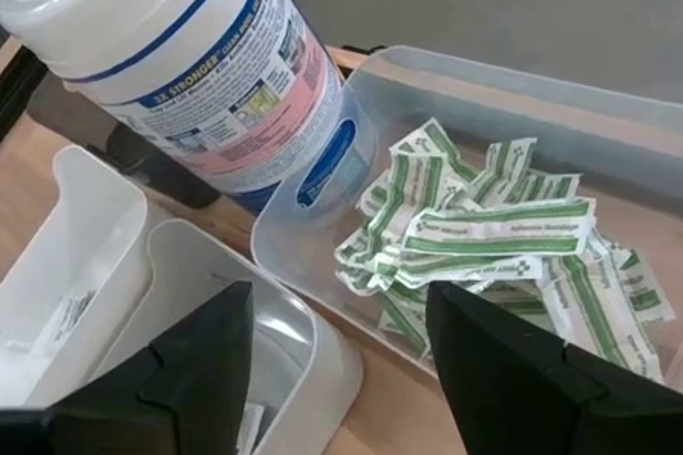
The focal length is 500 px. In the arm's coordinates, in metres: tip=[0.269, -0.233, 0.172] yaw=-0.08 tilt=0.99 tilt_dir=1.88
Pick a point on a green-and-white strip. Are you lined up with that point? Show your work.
Green-and-white strip: pixel (541, 227)
Where the gripper would land if it went straight down: (498, 408)
Offset right in the image: about 0.040 m
Offset up in the image: about 0.062 m
Image right, in the arm's axes = (cos(yaw), sin(yaw)) = (cos(-0.08), sin(-0.08)) = (0.997, -0.080)
Image up, in the arm's axes = (-sin(yaw), cos(yaw)) = (0.080, 0.997)
Move = offset right * image right + offset up * image up = 0.040 * (0.997, -0.080) + 0.062 * (0.080, 0.997) = (0.045, 0.059) m
Target = tip + move = (0.269, -0.233) + (0.045, 0.059) = (0.314, -0.174) m
Distance to move = sqrt(0.045^2 + 0.059^2) = 0.074 m
Lined up (within 0.02 m)? 0.074 >= 0.02, so no
